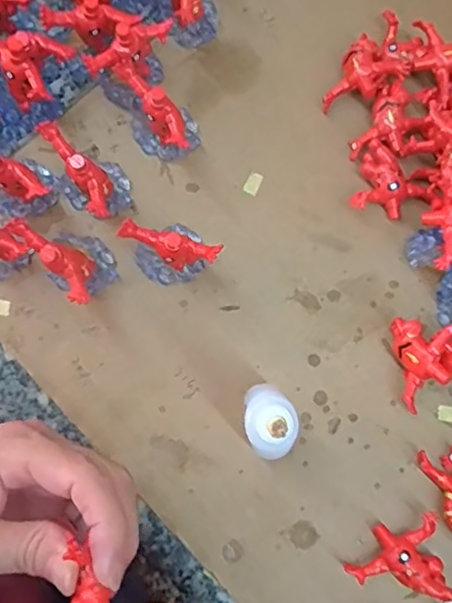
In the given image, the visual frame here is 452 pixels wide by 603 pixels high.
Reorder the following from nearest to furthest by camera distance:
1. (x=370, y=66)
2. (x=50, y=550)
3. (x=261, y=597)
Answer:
(x=50, y=550), (x=261, y=597), (x=370, y=66)

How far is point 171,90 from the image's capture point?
1.090 ft

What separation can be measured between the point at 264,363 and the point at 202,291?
0.051 metres

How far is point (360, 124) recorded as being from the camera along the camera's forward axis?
0.332 metres

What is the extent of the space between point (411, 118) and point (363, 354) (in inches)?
5.26

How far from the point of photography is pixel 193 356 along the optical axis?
1.010 ft

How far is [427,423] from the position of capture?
0.305 m

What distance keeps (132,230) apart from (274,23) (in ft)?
0.550

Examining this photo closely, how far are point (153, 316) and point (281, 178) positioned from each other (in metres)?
0.105

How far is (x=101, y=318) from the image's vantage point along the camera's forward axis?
12.19 inches

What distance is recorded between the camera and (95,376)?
0.999 feet

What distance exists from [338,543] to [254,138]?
22.1 centimetres

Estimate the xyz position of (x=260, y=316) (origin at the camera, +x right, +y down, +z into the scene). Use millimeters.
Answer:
(19, 8, 312)

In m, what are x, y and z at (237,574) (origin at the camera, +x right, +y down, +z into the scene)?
(0.006, 0.136, 0.290)

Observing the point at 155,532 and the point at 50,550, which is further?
the point at 155,532

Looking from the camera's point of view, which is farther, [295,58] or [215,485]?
[295,58]

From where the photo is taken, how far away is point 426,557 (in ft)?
0.931

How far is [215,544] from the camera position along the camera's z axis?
0.958 ft

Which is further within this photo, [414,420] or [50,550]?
[414,420]

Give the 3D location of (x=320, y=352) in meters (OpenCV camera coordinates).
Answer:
(0.050, 0.027, 0.310)

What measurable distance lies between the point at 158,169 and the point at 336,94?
10.9 cm

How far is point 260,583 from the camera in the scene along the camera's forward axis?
0.289 meters

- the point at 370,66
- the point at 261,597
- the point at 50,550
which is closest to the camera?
the point at 50,550
